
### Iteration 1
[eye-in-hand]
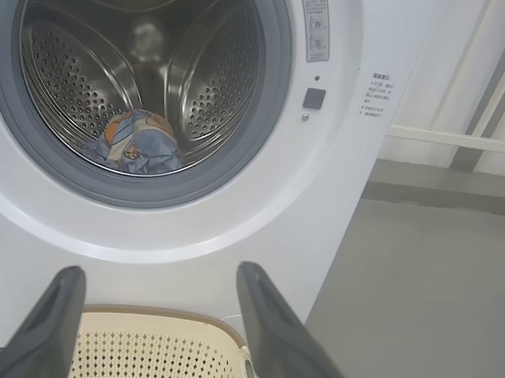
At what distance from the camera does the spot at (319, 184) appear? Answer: 50.0 centimeters
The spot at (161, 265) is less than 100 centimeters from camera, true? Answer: yes
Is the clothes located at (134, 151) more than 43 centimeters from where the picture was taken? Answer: yes
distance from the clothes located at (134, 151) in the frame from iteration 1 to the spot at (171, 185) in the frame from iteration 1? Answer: 15.6 centimeters

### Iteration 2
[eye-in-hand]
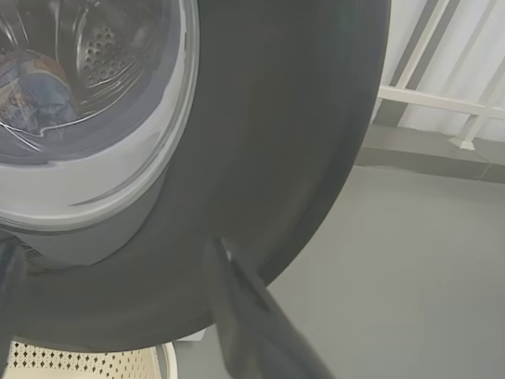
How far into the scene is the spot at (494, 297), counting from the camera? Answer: 112.2 centimeters
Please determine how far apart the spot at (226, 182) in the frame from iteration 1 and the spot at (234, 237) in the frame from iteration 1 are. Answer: 7.8 centimeters

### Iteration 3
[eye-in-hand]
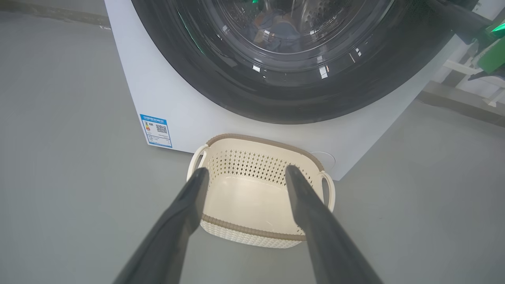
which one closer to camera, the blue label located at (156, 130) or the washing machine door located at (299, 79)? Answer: the washing machine door
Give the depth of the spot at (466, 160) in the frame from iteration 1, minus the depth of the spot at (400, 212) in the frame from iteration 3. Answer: 105.3 centimeters
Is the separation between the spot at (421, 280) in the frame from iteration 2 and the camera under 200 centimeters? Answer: yes

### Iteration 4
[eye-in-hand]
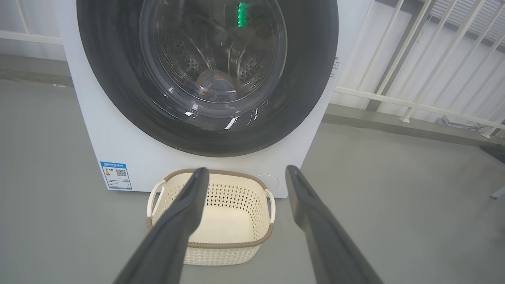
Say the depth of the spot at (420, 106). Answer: 139.9 centimeters
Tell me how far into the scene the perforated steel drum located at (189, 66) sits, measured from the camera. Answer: 43.8 centimeters
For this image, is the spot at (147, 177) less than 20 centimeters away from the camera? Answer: no
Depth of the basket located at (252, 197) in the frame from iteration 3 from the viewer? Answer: 52.5 centimeters
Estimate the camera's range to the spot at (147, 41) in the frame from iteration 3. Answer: 33.8 centimeters

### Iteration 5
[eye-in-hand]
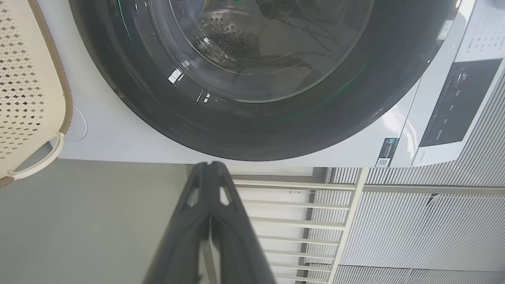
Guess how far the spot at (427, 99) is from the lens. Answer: 43.1 centimeters
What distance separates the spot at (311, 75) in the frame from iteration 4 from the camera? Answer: 39.9 centimeters
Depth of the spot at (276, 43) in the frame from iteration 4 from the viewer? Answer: 39.5 centimeters

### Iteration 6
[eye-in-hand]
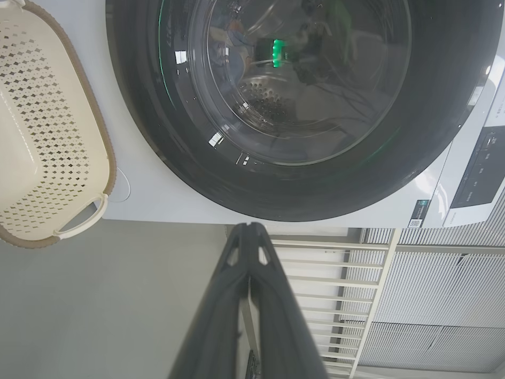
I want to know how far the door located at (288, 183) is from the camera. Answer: 41.8 centimeters
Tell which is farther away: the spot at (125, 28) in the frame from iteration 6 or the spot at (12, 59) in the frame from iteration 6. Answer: the spot at (12, 59) in the frame from iteration 6
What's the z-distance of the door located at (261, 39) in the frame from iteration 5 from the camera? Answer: 40.5 centimeters
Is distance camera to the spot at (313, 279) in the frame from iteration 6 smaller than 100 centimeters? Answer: no
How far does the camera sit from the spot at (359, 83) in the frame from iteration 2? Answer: 24.5 centimeters
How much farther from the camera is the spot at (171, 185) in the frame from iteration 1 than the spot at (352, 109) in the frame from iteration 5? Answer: 8.8 centimeters
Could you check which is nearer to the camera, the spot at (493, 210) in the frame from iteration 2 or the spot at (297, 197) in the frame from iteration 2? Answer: the spot at (297, 197) in the frame from iteration 2
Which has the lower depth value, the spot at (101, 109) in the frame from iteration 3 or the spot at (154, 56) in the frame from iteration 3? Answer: the spot at (154, 56) in the frame from iteration 3
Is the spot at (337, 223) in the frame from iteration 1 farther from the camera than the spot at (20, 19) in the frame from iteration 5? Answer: yes
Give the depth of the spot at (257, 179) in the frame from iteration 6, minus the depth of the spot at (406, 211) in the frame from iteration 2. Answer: -93.1 centimeters
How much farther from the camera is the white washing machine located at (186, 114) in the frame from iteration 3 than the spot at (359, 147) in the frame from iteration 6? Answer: 7.3 centimeters
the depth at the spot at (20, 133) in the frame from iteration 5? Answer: 39.2 centimeters
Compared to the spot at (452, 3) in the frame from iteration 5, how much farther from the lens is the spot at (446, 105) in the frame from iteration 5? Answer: 15.1 centimeters
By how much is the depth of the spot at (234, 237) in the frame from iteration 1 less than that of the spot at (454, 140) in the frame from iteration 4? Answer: 93.8 centimeters
